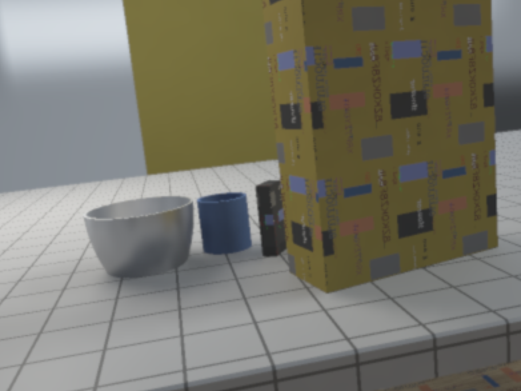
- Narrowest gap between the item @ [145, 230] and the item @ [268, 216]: 6 cm
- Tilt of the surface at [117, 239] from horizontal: 82 deg
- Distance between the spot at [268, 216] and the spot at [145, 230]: 11 cm
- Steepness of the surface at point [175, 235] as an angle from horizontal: 79 deg
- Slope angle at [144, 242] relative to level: 80 deg
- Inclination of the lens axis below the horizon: 10 deg
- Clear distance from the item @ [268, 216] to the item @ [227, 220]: 3 cm
